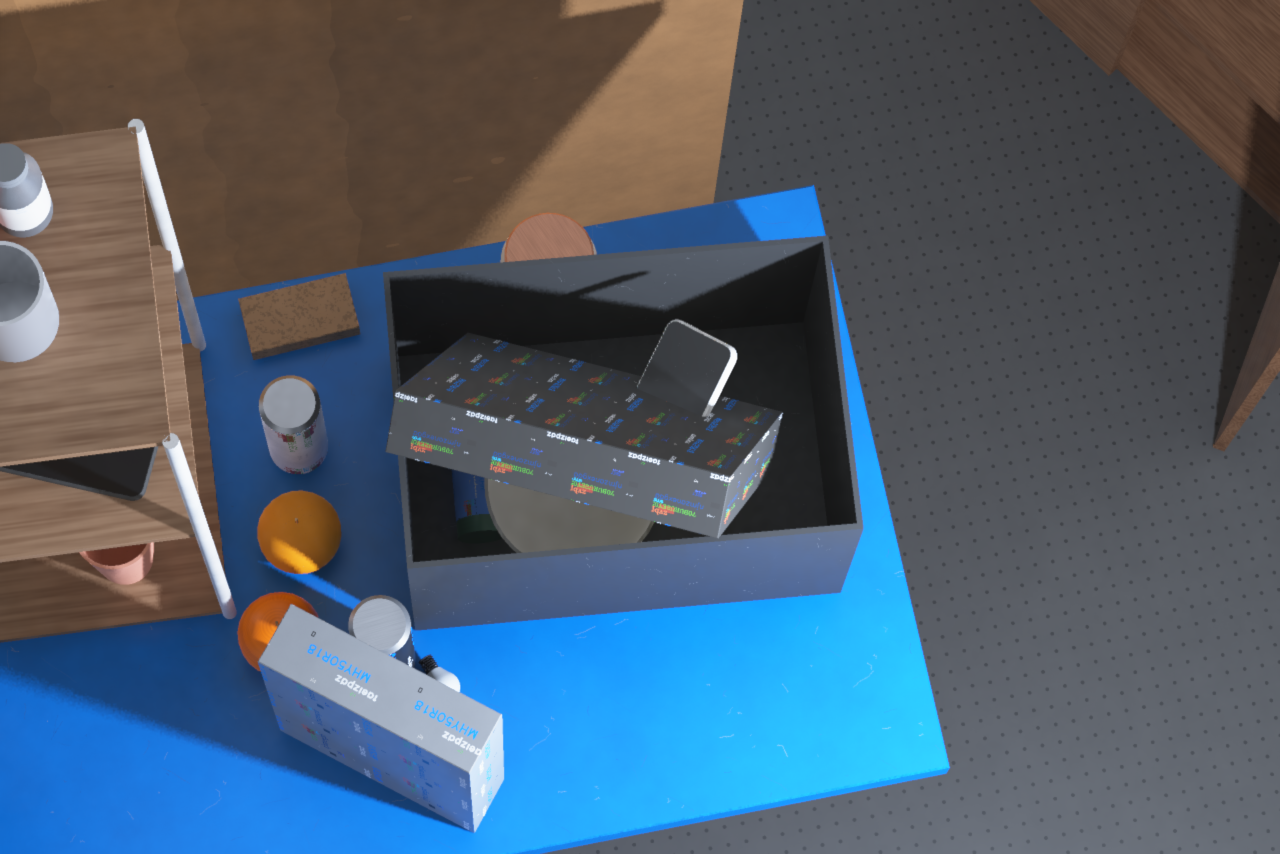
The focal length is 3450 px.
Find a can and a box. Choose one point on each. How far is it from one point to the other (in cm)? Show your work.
Can: at (293, 424), depth ~ 296.7 cm
Box: at (582, 434), depth ~ 278.9 cm
Offset across the image ~ 25.2 cm
Depth offset = 296.7 - 278.9 = 17.8 cm
Straight-line distance = sqrt(offset across the image**2 + depth offset**2) = sqrt(25.2**2 + 17.8**2) = 30.9 cm
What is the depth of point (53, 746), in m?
3.015
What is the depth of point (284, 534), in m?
3.009
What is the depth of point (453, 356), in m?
2.925
